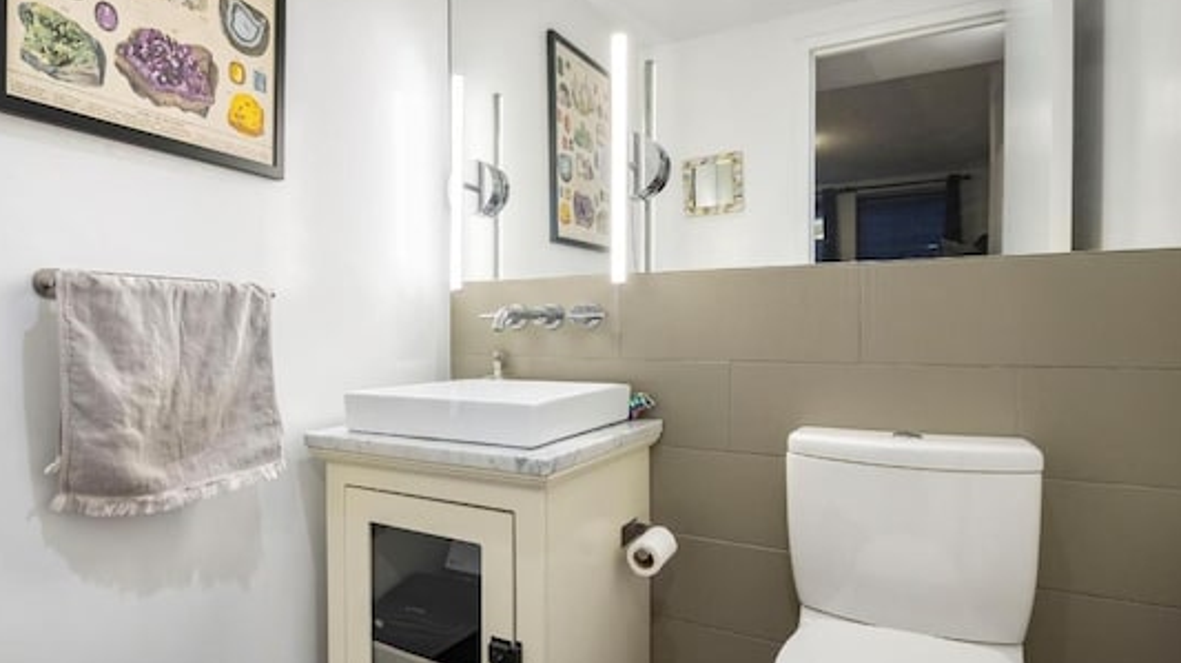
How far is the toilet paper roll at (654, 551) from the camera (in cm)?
149.7
